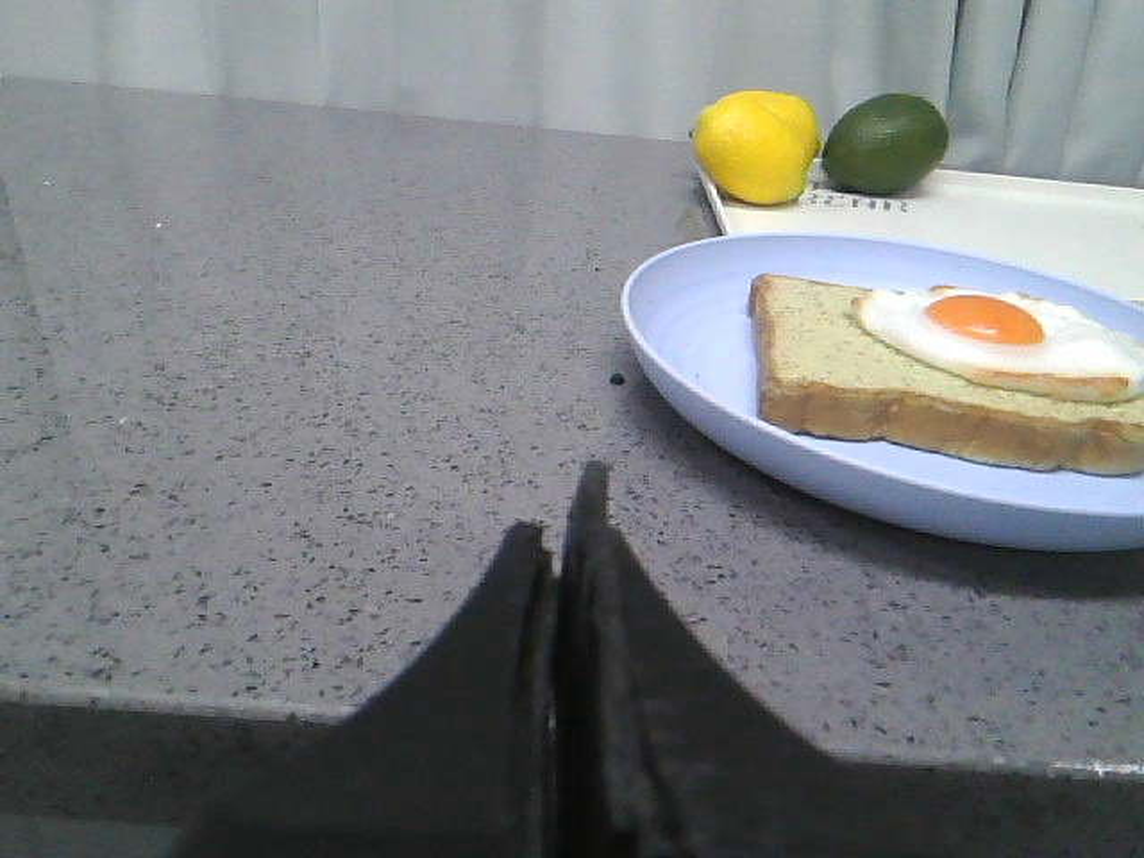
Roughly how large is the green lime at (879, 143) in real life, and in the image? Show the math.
Actual size ≈ 8.0 cm
Edges: (826, 143), (948, 143)
Size in pixels = 948 − 826 = 122 px
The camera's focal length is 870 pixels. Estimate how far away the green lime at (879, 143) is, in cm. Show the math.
Depth = focal length × actual size ÷ size in pixels = 870 × 8.0 ÷ 122 = 57.0 cm
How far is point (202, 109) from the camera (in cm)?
69.3
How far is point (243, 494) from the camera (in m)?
0.250
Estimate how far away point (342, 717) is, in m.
0.182
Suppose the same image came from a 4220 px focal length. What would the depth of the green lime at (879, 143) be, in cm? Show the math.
Depth = focal length × actual size ÷ size in pixels = 4220 × 8.0 ÷ 122 = 276.7 cm
